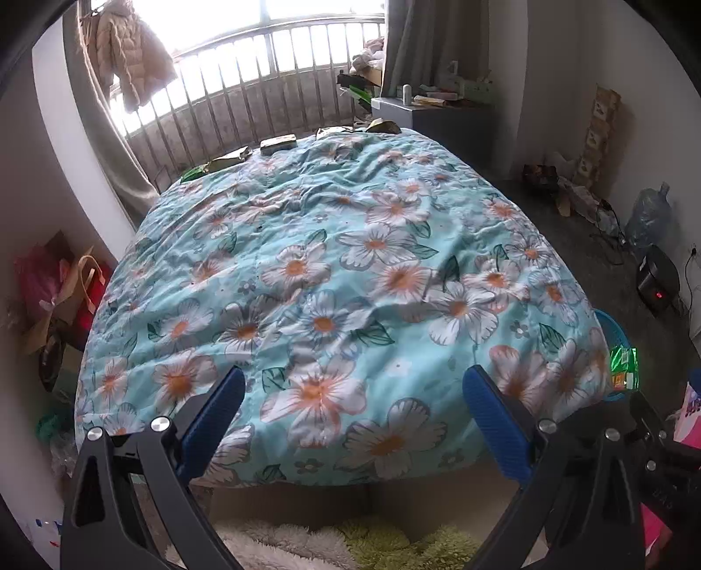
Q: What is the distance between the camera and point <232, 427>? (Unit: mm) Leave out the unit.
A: 150
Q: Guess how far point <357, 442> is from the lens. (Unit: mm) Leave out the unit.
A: 144
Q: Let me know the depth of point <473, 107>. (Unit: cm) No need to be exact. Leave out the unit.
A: 100
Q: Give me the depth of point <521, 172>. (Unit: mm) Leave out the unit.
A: 1259
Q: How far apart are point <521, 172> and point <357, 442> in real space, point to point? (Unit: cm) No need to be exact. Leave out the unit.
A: 173
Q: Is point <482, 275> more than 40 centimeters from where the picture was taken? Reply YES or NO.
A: NO
